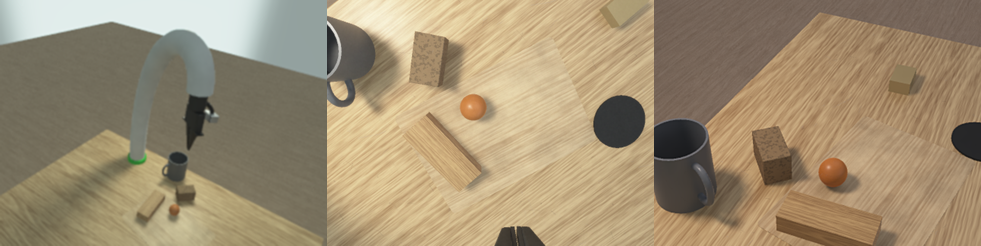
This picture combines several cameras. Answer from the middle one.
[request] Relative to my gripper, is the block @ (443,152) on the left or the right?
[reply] left
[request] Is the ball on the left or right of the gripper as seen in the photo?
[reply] left
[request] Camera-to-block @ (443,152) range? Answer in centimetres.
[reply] 40.4
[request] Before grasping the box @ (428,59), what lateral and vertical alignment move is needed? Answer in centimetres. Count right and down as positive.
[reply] -9.6, -8.5
